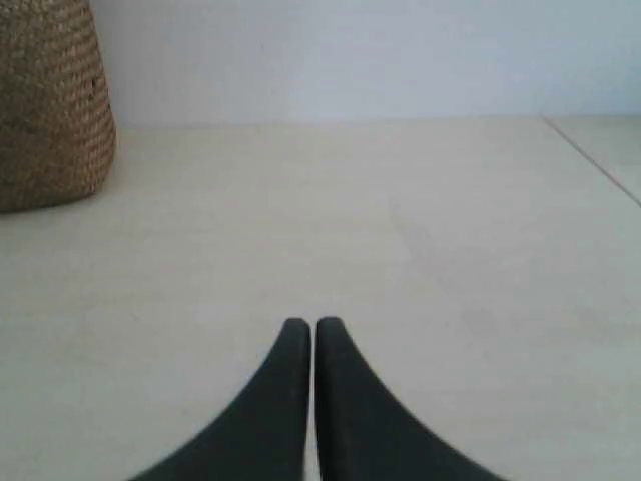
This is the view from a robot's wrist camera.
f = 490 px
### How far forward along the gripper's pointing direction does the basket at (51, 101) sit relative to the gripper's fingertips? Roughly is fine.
Approximately 37 cm.

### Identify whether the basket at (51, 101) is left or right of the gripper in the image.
The answer is left.

